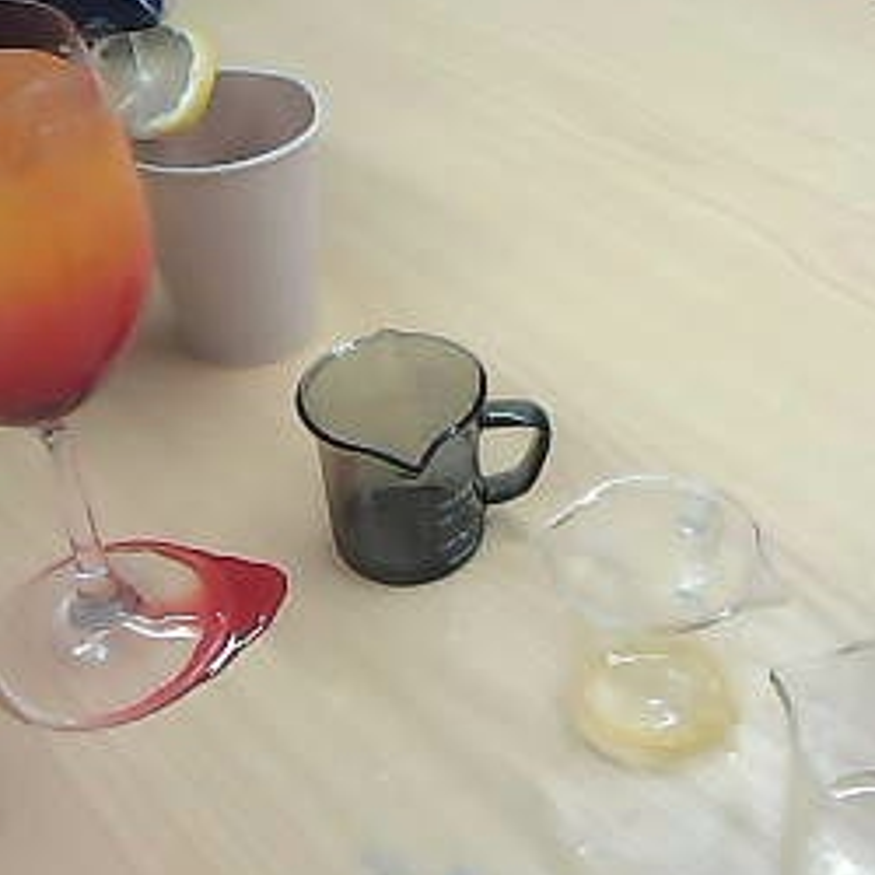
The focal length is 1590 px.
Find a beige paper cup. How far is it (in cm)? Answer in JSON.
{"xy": [225, 215], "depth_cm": 55.8}
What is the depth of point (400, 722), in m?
0.467
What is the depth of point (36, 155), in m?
0.379
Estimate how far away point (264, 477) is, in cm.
55.3
